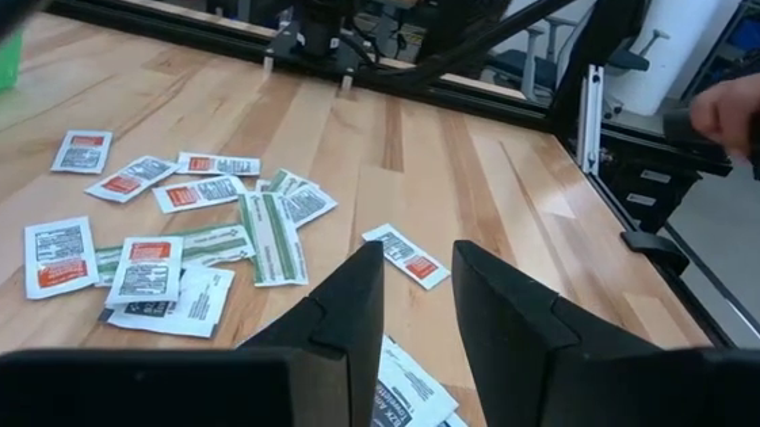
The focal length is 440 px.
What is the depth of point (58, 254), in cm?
24.6
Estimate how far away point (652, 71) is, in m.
3.552
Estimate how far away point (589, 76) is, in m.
0.575
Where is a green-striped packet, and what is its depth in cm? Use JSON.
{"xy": [279, 259], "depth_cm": 28.5}
